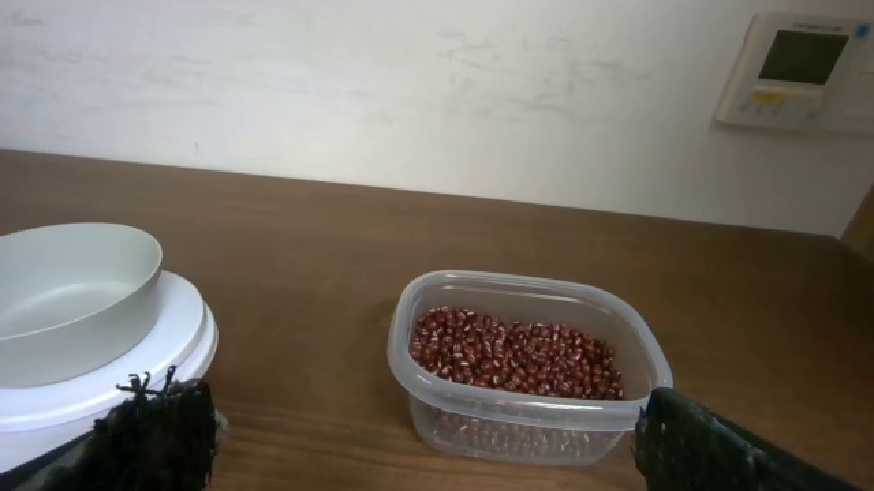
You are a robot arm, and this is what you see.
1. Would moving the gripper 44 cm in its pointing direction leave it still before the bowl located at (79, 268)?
Nope
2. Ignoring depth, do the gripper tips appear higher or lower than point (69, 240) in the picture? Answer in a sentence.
The gripper tips are lower in the picture.
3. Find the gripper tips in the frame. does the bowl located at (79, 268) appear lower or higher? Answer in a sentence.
The bowl located at (79, 268) is higher in the frame.
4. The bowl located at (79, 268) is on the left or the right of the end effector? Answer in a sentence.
The lateral correction needed for the bowl located at (79, 268) is to the left.
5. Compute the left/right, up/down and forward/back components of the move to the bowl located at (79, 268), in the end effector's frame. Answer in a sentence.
Using the gripper's own axes, the move from the fingertips to the bowl located at (79, 268) is 24.9 cm to the left, 7.1 cm down and 19.9 cm forward.
